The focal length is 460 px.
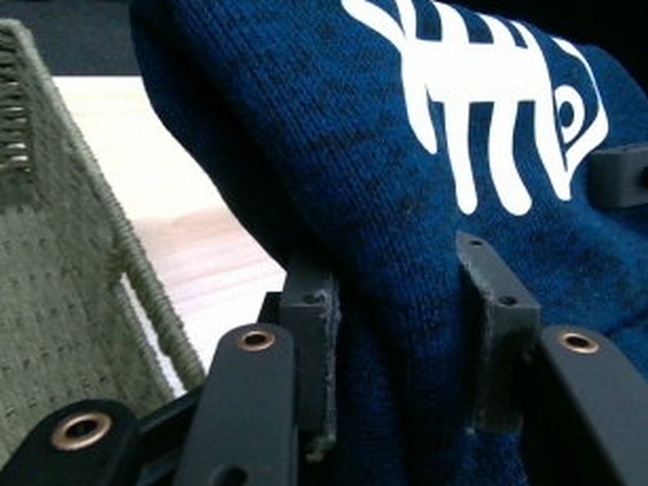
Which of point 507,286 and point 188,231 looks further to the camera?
point 188,231

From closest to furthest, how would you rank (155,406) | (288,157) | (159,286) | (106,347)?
1. (288,157)
2. (159,286)
3. (155,406)
4. (106,347)

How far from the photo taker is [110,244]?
8.36 inches

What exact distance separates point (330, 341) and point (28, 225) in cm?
30.3

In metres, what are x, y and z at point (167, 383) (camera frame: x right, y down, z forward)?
(-0.073, 0.066, 0.218)

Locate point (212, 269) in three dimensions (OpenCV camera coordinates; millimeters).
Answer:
(-85, 20, 354)

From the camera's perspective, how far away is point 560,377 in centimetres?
5.9

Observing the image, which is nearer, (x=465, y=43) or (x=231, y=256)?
(x=465, y=43)

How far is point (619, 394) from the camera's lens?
55mm

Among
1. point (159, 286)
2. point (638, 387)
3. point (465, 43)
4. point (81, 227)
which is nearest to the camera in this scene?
point (638, 387)

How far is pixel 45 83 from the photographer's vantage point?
241 millimetres

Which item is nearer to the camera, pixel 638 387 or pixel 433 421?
pixel 638 387

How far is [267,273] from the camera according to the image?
1.222ft

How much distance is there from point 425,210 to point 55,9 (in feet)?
6.463

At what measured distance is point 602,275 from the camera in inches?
6.20

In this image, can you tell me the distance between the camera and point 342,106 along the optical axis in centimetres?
7.8

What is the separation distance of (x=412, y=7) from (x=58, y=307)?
272 millimetres

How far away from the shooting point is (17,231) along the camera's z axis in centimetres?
30.4

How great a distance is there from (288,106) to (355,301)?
0.037 metres

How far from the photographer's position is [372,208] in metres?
0.078

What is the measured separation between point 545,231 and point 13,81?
0.303 metres

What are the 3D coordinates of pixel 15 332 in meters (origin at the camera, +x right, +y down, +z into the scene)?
(-0.174, 0.051, 0.268)

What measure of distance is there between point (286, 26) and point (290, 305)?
4.7cm
